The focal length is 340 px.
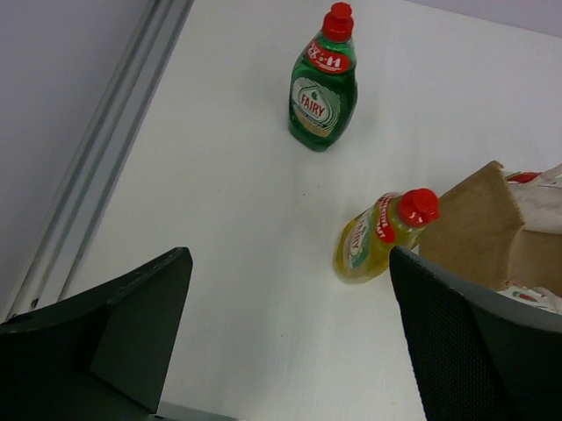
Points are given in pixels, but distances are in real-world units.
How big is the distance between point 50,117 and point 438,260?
533mm

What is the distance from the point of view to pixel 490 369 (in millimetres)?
74

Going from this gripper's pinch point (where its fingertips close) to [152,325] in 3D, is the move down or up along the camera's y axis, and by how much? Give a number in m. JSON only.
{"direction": "down", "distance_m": 0.018}

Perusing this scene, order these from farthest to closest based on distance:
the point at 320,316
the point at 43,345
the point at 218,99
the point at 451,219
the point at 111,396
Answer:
the point at 218,99 → the point at 320,316 → the point at 451,219 → the point at 111,396 → the point at 43,345

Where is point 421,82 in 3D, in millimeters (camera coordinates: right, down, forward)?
(223, -210, 558)

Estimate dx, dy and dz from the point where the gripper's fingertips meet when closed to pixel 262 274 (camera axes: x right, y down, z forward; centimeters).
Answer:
(-3.0, 6.1, 28.9)

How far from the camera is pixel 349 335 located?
42.2cm

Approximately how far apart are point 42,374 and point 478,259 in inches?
14.36

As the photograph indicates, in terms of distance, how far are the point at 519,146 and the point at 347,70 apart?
0.349m

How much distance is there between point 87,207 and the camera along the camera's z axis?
462 millimetres

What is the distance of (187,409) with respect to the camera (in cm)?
38.4

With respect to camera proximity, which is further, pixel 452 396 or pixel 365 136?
pixel 365 136

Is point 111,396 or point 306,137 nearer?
point 111,396

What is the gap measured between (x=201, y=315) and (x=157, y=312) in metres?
0.323

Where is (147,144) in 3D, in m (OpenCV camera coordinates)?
(-0.196, -0.095, 0.487)

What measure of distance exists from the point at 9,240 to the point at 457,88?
691 mm

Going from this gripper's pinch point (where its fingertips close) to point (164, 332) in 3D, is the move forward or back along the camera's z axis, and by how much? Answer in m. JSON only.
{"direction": "back", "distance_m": 0.030}

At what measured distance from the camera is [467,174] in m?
0.509

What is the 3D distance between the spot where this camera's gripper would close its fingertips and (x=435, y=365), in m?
0.070

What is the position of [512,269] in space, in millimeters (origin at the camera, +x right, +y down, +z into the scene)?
(307, 80, 460)

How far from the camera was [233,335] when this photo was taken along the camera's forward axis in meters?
0.412

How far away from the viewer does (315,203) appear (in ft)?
1.558

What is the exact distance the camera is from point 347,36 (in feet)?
1.101

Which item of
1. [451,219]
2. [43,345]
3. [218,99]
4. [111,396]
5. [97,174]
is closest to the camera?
[43,345]

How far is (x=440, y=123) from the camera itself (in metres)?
0.534

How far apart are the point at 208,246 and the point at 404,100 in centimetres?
37.8
